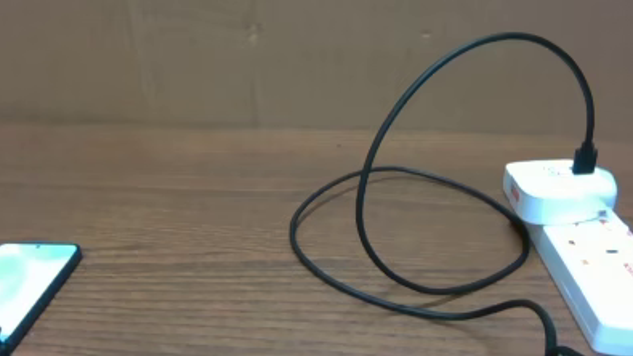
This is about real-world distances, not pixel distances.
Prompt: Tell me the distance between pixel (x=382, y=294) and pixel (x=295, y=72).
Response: 32.2 centimeters.

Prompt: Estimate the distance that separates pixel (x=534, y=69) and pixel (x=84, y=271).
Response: 48.6 centimeters.

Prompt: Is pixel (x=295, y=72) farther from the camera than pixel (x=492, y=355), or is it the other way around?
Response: Pixel (x=295, y=72).

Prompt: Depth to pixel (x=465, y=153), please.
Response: 55.9 centimeters.

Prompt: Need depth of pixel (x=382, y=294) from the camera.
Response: 36.7 centimeters.

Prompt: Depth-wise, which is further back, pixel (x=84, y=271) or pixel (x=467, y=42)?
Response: Pixel (x=467, y=42).

